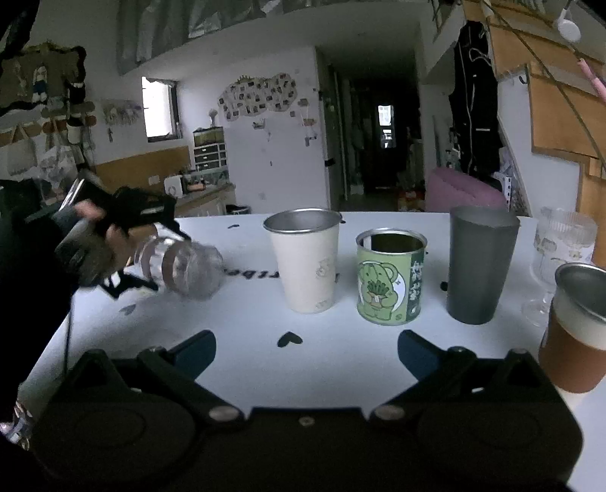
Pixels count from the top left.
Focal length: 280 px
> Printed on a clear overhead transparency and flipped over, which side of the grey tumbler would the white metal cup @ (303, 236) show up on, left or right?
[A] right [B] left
[A]
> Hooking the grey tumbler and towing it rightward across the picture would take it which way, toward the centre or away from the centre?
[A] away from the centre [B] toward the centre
[A]
